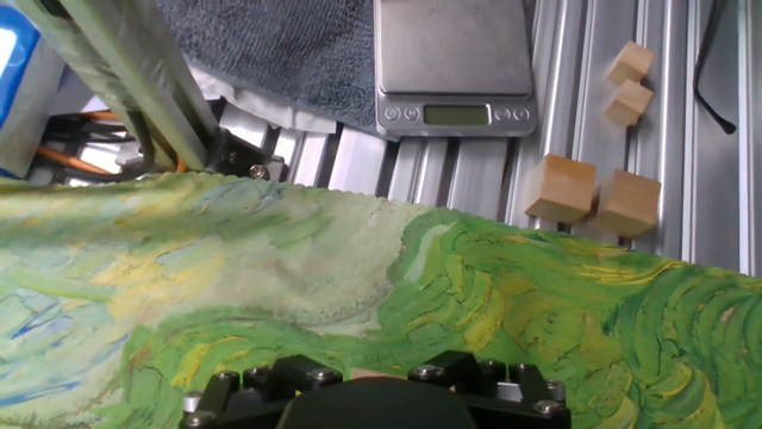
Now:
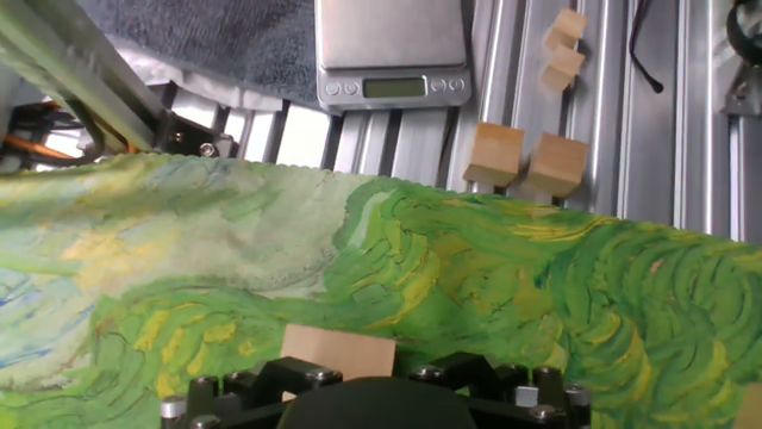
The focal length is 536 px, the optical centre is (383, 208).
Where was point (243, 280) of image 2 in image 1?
[291, 313]
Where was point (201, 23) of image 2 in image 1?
[257, 38]
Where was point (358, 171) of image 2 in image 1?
[414, 200]
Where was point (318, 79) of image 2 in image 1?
[377, 102]
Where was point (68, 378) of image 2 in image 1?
[96, 415]
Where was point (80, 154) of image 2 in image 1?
[118, 170]
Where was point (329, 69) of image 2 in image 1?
[389, 93]
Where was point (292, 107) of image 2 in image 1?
[345, 131]
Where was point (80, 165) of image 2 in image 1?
[120, 181]
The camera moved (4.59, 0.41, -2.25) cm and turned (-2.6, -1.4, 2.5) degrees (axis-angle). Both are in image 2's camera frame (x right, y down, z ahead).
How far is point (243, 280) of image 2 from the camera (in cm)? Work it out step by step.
Match in image 1: (291, 313)
Lens distortion: small
With the camera's turn undone = (291, 313) rotated by (2.6, 1.4, -2.5) degrees = (309, 291)
Disparity in x = 309 - 243 = 66 px
Pixels from centre = 309 - 383 = -74 px
Depth = (focal length * move right - pixels from centre * move ahead) / disparity = (536 * 4.59 - (-74) * (-2.25)) / 66 = (2460.24 - 166.5) / 66 = 2293.74 / 66 = 34.8 cm
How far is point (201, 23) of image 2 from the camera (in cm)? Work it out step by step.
Match in image 1: (257, 38)
Lens distortion: small
With the camera's turn undone = (257, 38) rotated by (2.6, 1.4, -2.5) degrees = (261, 17)
Disparity in x = 261 - 201 = 60 px
Pixels from centre = 261 - 383 = -122 px
Depth = (focal length * move right - pixels from centre * move ahead) / disparity = (536 * 4.59 - (-122) * (-2.25)) / 60 = (2460.24 - 274.5) / 60 = 2185.74 / 60 = 36.4 cm
